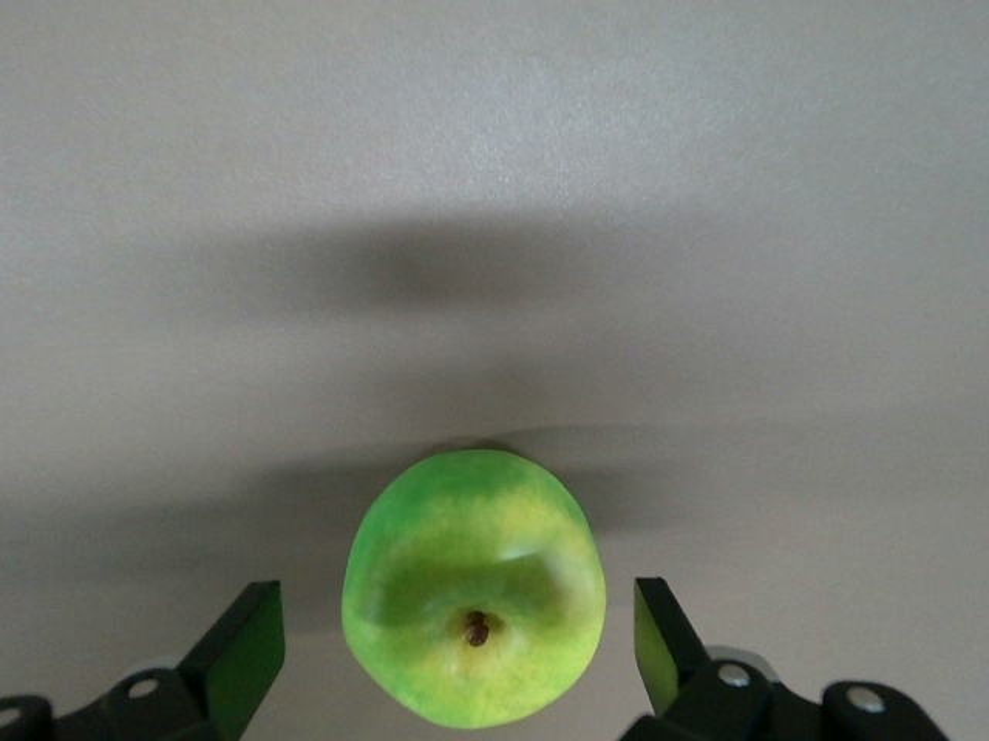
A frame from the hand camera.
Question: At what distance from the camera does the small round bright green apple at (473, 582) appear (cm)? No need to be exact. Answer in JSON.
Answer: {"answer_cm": 16}

